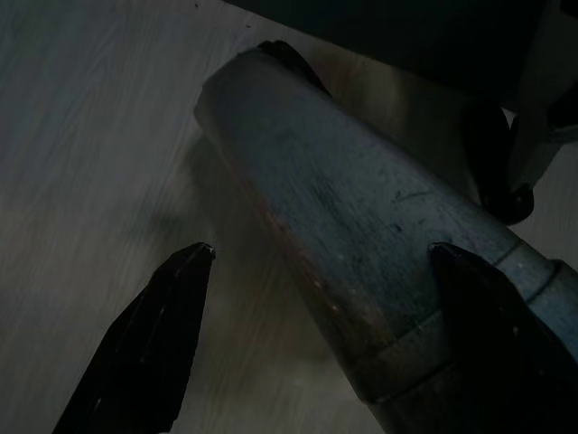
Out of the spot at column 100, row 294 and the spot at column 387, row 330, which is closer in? spot at column 387, row 330
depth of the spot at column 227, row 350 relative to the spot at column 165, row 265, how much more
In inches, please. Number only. 15.1
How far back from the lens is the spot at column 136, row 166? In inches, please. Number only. 19.5
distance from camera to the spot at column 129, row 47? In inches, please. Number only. 20.1
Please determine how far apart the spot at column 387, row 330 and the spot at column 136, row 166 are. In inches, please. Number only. 18.3
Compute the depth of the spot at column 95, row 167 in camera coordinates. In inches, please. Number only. 19.3
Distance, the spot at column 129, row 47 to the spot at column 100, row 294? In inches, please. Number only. 13.3
